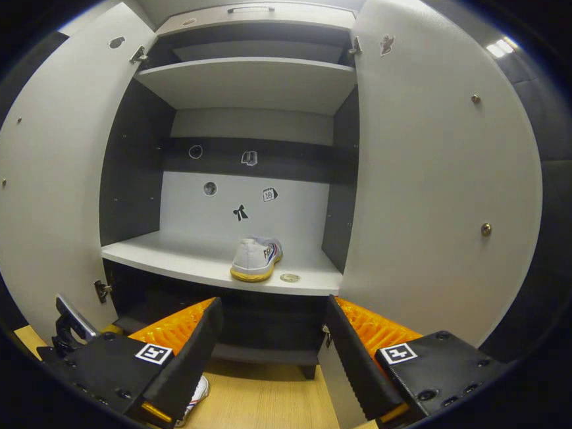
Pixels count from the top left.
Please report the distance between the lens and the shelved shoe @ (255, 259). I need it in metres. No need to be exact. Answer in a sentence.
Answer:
Looking through the camera, the shelved shoe @ (255, 259) is about 0.32m away.
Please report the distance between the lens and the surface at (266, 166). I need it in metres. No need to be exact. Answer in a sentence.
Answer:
Looking through the camera, the surface at (266, 166) is about 0.56m away.
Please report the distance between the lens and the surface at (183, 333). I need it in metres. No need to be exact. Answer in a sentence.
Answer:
Looking through the camera, the surface at (183, 333) is about 0.09m away.
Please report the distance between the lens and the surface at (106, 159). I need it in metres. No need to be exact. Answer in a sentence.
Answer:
Looking through the camera, the surface at (106, 159) is about 0.30m away.
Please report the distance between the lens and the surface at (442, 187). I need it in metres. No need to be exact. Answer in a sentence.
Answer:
Looking through the camera, the surface at (442, 187) is about 0.13m away.
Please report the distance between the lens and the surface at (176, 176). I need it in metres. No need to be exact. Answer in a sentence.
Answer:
Looking through the camera, the surface at (176, 176) is about 0.55m away.
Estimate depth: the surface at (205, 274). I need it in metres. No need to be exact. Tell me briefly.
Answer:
The depth at the surface at (205, 274) is 0.33m.
